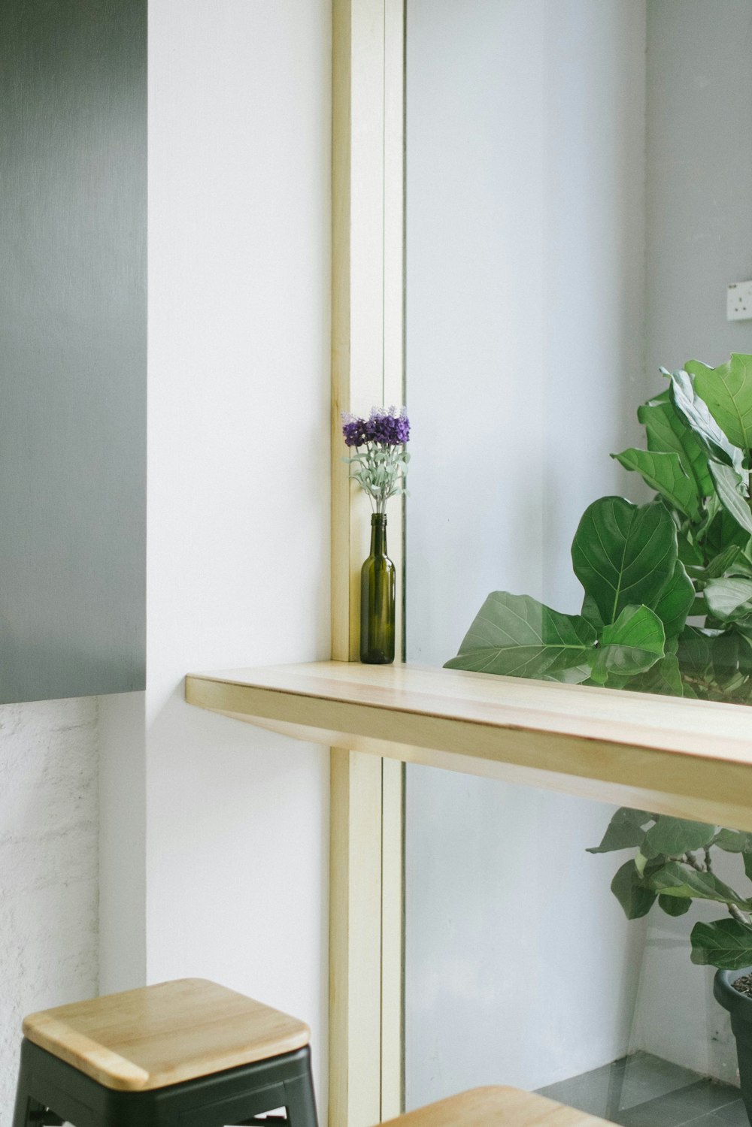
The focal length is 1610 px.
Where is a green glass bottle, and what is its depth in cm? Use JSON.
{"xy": [377, 599], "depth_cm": 288.4}
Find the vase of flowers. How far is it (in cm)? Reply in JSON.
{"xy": [377, 486], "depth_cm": 286.2}
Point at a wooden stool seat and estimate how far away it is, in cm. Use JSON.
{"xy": [164, 1034], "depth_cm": 220.9}
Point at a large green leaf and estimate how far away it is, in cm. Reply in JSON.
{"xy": [523, 639], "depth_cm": 270.8}
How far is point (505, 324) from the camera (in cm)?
277.9
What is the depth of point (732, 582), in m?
2.39
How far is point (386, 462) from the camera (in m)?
2.85
